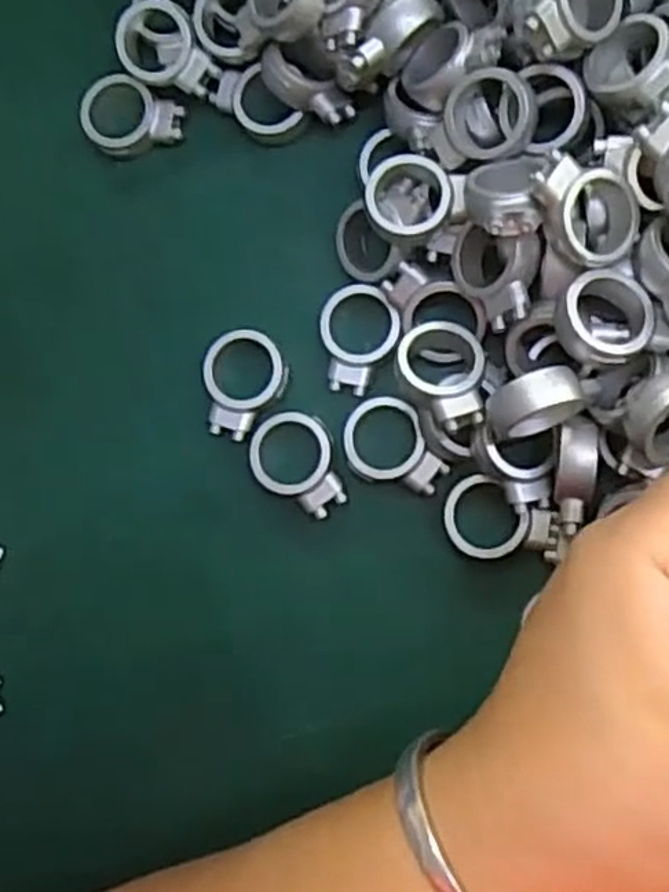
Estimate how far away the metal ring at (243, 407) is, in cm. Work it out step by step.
Edge pixels: (242, 328), (242, 441)
Real span ≈ 3.6 cm
Span in pixels = 441 − 328 = 113 px
Focal length ≈ 880 px
Distance = focal length × real span / span in pixels = 880 × 3.6 / 113 = 28.0 cm
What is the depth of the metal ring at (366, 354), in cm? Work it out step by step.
Edge pixels: (359, 283), (359, 396)
Real span ≈ 3.5 cm
Span in pixels = 396 − 283 = 113 px
Distance = focal length × real span / span in pixels = 880 × 3.5 / 113 = 27.3 cm
